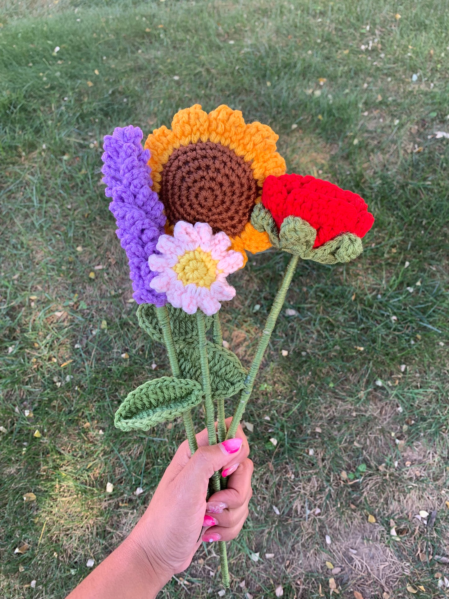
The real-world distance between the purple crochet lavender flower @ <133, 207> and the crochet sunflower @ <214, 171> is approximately 2.4 inches.
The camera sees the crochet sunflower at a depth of 12.5 inches.
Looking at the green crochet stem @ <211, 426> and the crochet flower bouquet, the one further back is the green crochet stem.
